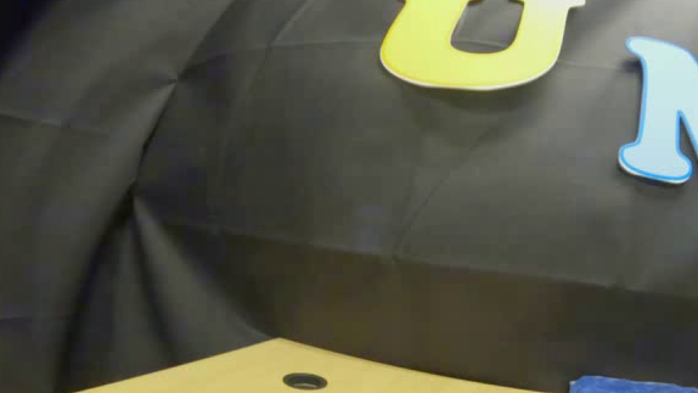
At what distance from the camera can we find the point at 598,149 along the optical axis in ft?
1.648

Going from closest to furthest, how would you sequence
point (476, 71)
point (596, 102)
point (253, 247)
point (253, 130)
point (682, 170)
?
point (682, 170) < point (596, 102) < point (476, 71) < point (253, 247) < point (253, 130)

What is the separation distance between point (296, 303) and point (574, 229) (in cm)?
47.5

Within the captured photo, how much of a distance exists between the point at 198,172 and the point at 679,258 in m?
0.892

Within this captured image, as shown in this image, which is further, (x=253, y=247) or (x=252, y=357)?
(x=253, y=247)

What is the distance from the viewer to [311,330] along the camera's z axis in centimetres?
64.0

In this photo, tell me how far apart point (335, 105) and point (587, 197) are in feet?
1.512

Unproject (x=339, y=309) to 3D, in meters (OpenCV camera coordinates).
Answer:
(-0.021, 0.204, 0.616)

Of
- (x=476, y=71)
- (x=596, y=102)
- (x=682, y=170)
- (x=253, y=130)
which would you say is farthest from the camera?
(x=253, y=130)

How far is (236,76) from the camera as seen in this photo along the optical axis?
0.827 meters

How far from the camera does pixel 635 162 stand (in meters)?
0.471

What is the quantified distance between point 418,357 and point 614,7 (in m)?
0.829

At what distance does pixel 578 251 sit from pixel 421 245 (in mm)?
234

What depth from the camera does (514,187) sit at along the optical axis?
53.6cm

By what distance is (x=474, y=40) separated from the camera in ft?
2.088

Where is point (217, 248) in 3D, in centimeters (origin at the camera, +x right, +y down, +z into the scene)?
(-25.9, 9.4, 71.9)

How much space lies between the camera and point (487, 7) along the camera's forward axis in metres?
0.656

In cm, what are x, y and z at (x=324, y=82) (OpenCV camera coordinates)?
(-6.4, -24.2, 71.5)

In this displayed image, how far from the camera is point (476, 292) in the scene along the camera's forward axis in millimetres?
523

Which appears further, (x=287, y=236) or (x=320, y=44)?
(x=320, y=44)

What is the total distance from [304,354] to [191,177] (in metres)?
0.469

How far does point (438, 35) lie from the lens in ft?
2.161
